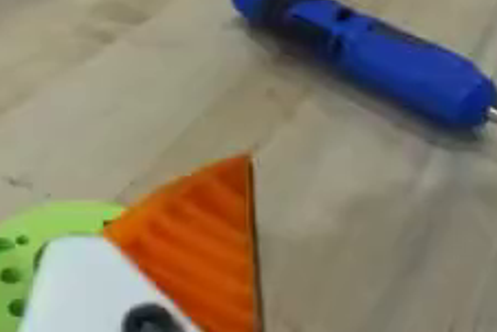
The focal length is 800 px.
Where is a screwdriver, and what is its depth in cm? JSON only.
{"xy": [370, 51], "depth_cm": 50.7}
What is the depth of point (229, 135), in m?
0.47
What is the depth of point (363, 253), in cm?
40.1
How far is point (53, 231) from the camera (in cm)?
35.4
